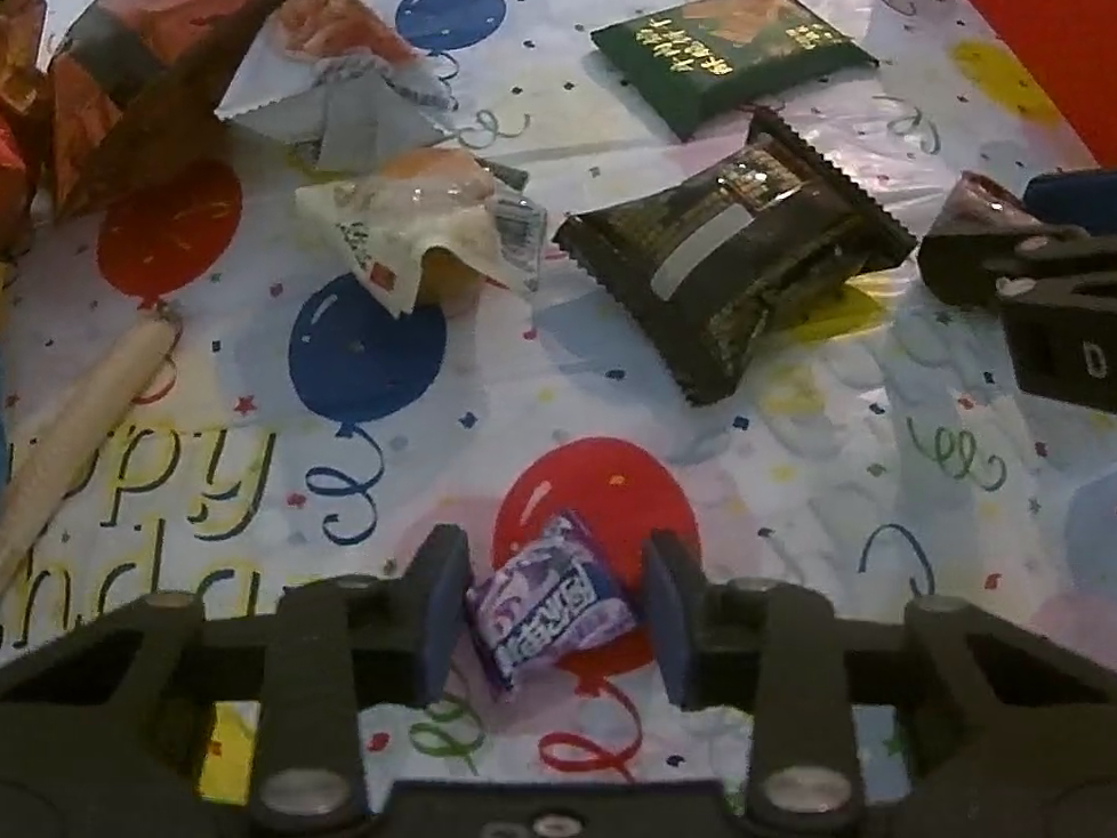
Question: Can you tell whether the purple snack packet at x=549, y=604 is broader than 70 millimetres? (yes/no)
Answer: No.

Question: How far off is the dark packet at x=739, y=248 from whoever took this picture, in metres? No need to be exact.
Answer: Somewhere near 0.19 metres.

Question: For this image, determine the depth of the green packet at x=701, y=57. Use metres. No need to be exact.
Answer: Around 0.25 metres.

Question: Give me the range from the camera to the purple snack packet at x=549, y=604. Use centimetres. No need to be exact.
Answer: Close to 15 centimetres.

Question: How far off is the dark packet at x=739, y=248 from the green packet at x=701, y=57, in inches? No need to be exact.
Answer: 4 inches or so.

